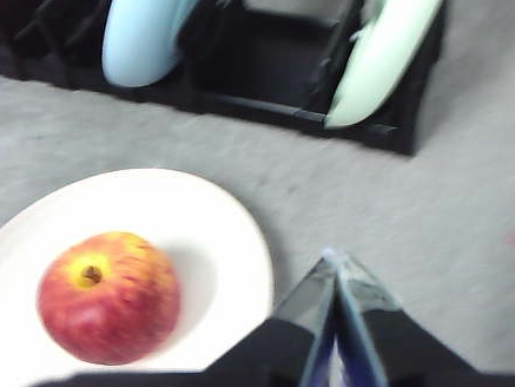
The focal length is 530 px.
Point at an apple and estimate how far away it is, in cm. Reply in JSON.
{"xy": [109, 297], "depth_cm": 27.5}
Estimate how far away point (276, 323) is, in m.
0.09
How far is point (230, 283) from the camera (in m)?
0.34
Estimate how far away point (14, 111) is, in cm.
45.2
